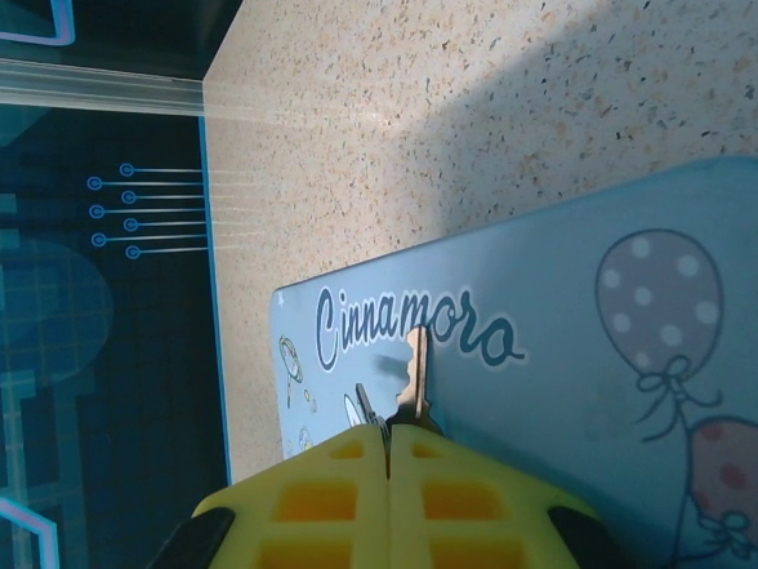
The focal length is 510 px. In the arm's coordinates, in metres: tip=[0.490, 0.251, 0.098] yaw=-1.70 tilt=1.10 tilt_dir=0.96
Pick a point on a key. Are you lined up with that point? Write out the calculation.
Key: at (414, 369)
Where the gripper would land if lowered vertically: (435, 440)
Offset right in the picture ≈ -0.007 m
Offset up in the picture ≈ 0.012 m
Picture right, in the arm's axes = (cos(yaw), sin(yaw)) = (cos(-1.70), sin(-1.70)) = (-0.129, -0.992)
Picture up, in the arm's axes = (-sin(yaw), cos(yaw)) = (0.992, -0.129)
Move = offset right × picture right + offset up × picture up = -0.007 × (-0.129, -0.992) + 0.012 × (0.992, -0.129) = (0.013, 0.005) m
New position = tip + move = (0.490, 0.251) + (0.013, 0.005) = (0.503, 0.256) m
Distance to move = √(0.013² + 0.005²) = 0.014 m
Lined up (within 0.02 m)? 0.014 < 0.02, so yes
